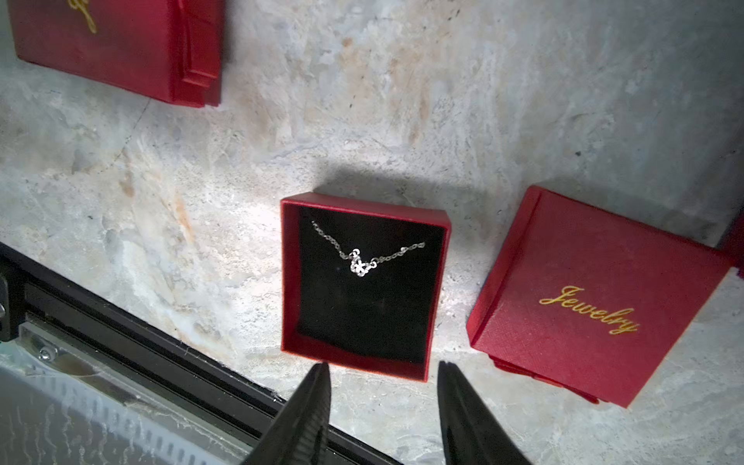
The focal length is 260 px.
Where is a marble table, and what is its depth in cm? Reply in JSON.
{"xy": [523, 100], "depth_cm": 12.5}
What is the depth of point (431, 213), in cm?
13.8
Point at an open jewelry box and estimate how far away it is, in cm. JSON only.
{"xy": [288, 282], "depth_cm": 14.9}
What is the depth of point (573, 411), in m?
0.163
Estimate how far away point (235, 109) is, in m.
0.149
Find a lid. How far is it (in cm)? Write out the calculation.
Pixel: (595, 297)
Edge pixels: (567, 389), (629, 219)
Apparent size = √((629 - 567)² + (389 - 219)²) = 181 px
Actual size ≈ 8.6 cm
Depth = focal length · actual size / apparent size = 260 · 8.6 / 181 = 12.4 cm
